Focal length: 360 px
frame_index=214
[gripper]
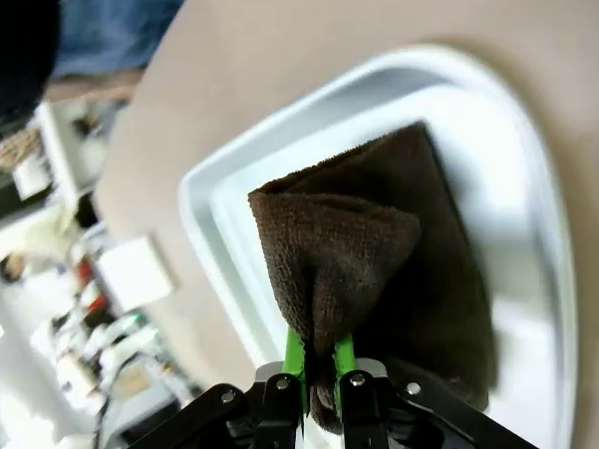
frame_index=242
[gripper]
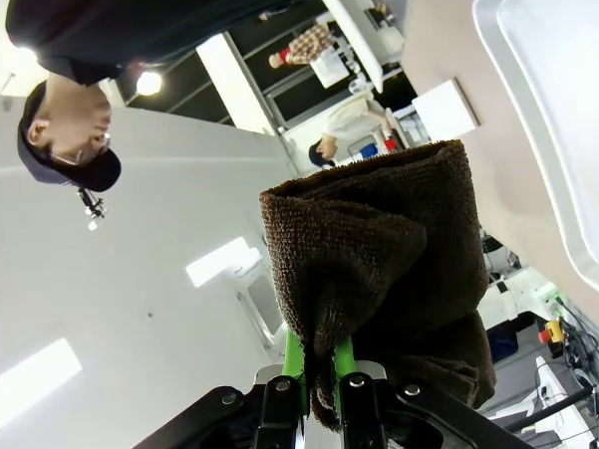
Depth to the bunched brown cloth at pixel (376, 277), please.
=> 4.6 inches
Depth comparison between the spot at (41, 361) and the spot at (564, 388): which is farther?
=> the spot at (41, 361)
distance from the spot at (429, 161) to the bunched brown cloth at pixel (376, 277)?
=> 1.9 inches
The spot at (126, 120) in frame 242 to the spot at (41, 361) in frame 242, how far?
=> 79.2 inches
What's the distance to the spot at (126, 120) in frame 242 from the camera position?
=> 104.7 inches
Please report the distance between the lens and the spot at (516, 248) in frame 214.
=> 5.3 inches
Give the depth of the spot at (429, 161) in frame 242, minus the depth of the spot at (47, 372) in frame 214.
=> -153.2 inches
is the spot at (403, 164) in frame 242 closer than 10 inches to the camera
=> yes
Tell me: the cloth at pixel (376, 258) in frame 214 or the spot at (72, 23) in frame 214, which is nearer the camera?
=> the cloth at pixel (376, 258) in frame 214
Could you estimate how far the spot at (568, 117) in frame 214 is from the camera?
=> 3.9 inches
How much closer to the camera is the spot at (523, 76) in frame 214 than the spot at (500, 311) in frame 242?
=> 31.7 inches
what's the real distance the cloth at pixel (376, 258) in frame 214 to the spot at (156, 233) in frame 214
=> 19.4 inches
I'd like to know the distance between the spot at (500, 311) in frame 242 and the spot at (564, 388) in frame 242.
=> 14.6 inches
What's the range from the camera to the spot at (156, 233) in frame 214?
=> 21.3 inches
